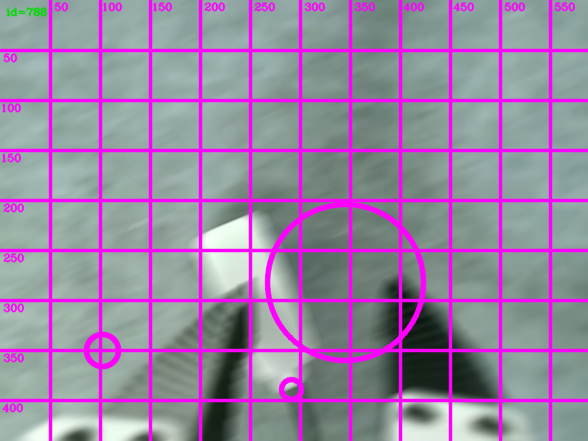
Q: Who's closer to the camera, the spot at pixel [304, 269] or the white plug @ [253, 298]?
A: The white plug @ [253, 298].
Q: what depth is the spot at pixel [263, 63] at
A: 144 mm.
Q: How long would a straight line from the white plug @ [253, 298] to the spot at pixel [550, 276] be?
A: 119 mm.
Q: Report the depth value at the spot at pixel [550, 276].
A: 161 mm.
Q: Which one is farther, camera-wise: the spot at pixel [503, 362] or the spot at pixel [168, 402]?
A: The spot at pixel [503, 362].
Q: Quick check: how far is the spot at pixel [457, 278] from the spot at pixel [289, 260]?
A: 63 mm.
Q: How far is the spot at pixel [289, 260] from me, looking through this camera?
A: 145 mm.
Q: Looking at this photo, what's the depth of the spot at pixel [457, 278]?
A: 154 mm.
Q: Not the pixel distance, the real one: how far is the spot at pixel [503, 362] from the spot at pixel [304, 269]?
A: 84 mm.
